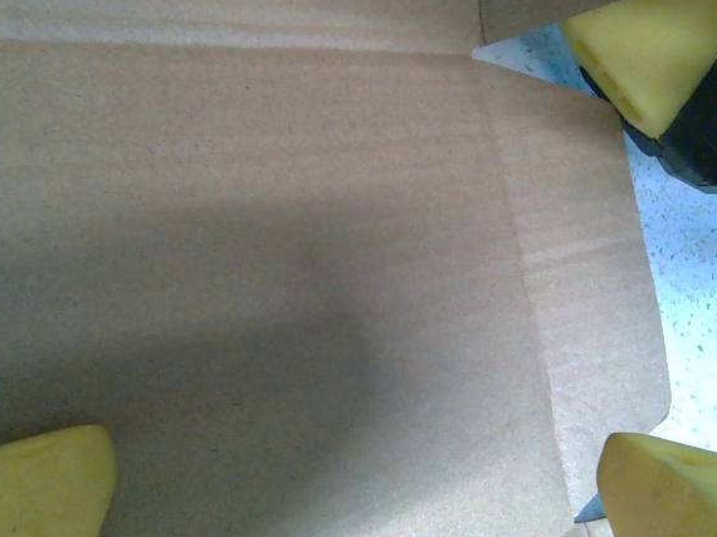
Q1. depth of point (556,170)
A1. 18.6 centimeters.

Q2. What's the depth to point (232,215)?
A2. 11.7 centimeters.

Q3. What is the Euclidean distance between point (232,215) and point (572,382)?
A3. 13.1 centimeters.

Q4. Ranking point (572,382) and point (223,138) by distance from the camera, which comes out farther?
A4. Point (572,382).

